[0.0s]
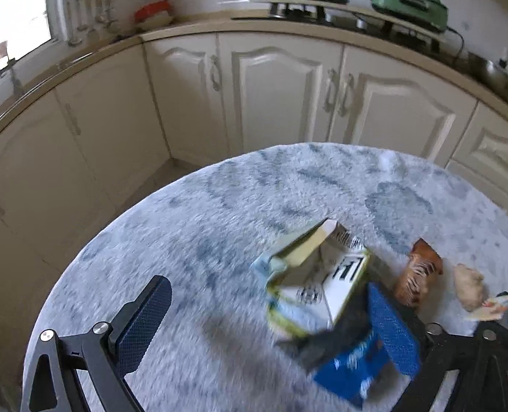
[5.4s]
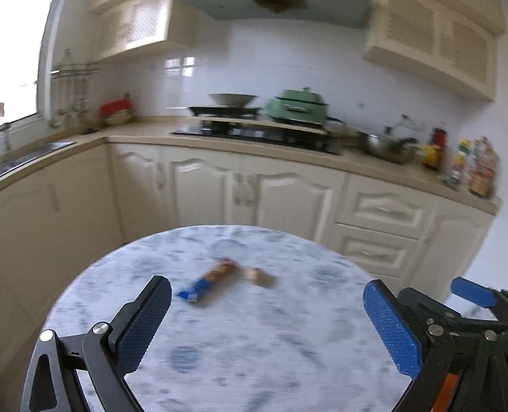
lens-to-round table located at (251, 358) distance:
233 mm
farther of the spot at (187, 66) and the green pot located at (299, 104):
the spot at (187, 66)
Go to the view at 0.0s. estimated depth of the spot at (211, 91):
833 mm
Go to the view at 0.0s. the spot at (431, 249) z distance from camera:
124 mm
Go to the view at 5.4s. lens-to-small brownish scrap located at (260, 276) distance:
365 mm
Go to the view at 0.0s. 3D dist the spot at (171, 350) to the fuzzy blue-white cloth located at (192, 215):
100 mm
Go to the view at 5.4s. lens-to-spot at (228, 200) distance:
1104 mm
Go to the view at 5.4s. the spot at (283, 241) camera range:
456 mm
